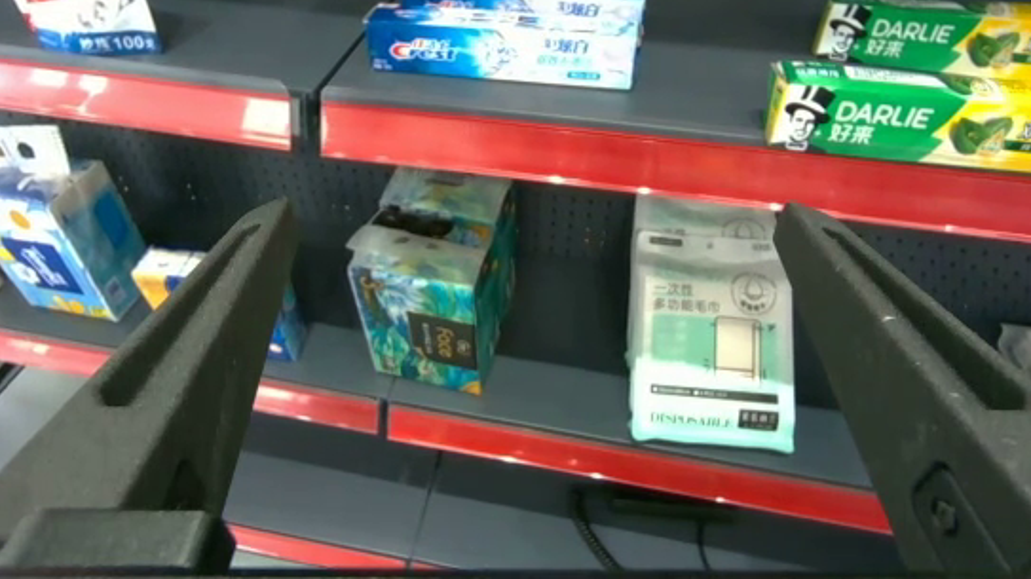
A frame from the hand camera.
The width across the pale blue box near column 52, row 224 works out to 0.171 m.
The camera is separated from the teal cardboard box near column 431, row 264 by 0.609 m.
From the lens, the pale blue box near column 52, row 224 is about 0.676 m away.
